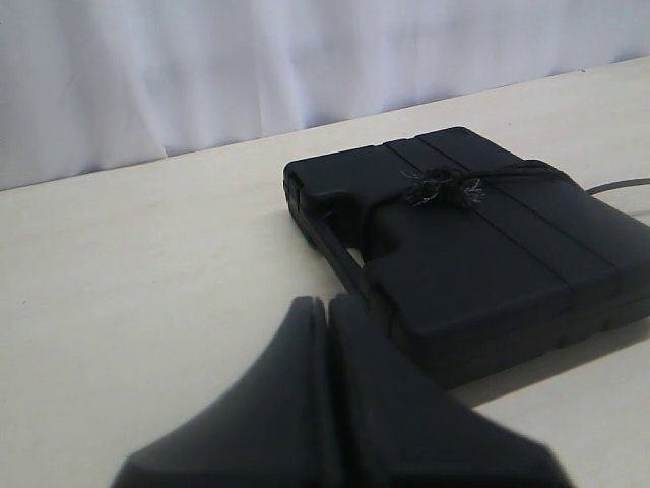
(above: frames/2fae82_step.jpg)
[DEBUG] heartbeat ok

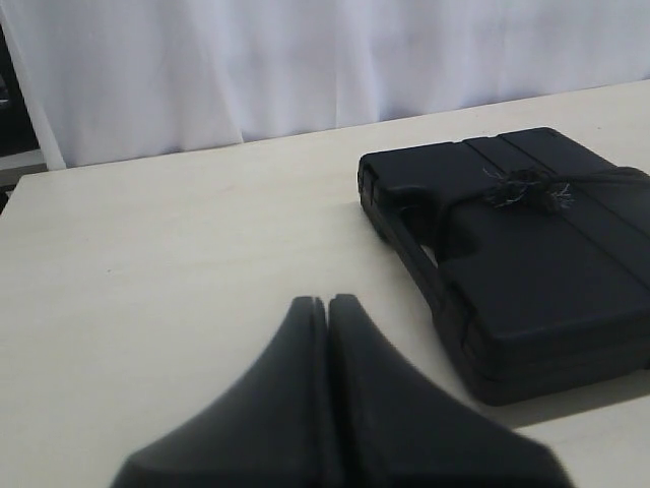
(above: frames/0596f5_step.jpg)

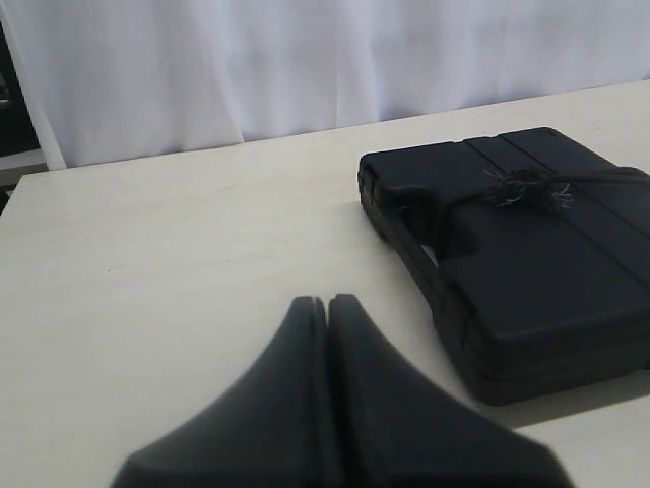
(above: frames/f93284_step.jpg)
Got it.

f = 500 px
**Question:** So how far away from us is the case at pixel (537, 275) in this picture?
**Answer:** Roughly 12.6 inches.

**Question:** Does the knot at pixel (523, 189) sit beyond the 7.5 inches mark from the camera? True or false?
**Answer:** true

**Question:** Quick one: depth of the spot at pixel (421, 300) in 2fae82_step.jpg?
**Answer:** Estimated at 12.2 inches.

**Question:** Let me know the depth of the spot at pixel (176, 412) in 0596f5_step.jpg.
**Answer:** It's about 12.6 inches away.

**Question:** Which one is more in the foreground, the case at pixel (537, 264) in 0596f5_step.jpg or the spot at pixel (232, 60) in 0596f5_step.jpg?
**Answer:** The case at pixel (537, 264) in 0596f5_step.jpg is closer to the camera.

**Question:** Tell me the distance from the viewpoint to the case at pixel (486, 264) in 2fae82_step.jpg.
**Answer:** About 13.2 inches.

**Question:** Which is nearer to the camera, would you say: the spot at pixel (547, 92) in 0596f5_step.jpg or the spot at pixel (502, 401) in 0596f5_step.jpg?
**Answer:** It's the spot at pixel (502, 401) in 0596f5_step.jpg.

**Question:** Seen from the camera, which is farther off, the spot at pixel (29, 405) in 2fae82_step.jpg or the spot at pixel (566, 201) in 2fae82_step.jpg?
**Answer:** The spot at pixel (566, 201) in 2fae82_step.jpg sits farther back.

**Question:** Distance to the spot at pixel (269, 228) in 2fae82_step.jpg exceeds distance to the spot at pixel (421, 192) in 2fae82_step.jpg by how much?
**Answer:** Depth difference is 3.8 inches.

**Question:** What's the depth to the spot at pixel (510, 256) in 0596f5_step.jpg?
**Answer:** 13.3 inches from the camera.

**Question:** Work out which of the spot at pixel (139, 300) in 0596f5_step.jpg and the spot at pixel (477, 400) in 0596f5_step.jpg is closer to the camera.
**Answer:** The spot at pixel (477, 400) in 0596f5_step.jpg, by the look of it.

